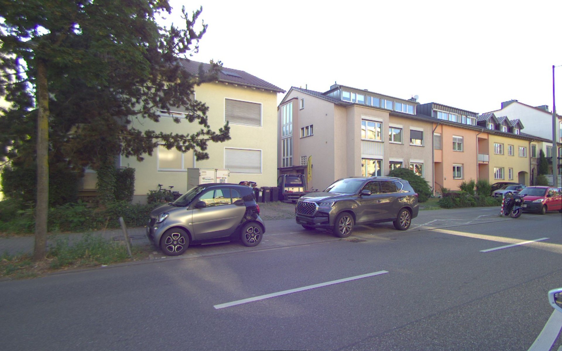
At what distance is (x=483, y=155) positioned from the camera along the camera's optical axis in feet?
116

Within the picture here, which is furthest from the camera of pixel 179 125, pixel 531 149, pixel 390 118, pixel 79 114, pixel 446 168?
pixel 531 149

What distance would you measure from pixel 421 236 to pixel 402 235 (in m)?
0.52

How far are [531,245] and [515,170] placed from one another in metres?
45.3

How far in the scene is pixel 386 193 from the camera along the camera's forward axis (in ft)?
32.6

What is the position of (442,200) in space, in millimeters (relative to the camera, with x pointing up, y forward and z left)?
(-1411, 18667, -10293)

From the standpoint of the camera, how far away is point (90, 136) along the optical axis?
8.22 m

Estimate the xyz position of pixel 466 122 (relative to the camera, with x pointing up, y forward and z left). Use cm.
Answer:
(652, 3511, -2235)

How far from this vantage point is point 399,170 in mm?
24208

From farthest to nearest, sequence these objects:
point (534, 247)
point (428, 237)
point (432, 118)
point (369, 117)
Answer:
point (432, 118)
point (369, 117)
point (428, 237)
point (534, 247)

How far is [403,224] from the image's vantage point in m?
10.2

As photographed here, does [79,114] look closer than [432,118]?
Yes

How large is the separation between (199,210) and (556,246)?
334 inches

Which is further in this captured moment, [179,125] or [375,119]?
[375,119]

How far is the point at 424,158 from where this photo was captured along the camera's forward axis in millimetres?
29542

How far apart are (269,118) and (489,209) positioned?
48.2ft

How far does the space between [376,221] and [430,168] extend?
22.1 meters

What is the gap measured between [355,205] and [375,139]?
17085 mm

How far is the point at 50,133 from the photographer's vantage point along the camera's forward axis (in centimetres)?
939

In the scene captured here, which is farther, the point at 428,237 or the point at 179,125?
the point at 179,125

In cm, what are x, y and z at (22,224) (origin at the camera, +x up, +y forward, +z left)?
(-128, 820, 741)

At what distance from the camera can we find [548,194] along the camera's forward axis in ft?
54.4

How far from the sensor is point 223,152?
1883 centimetres
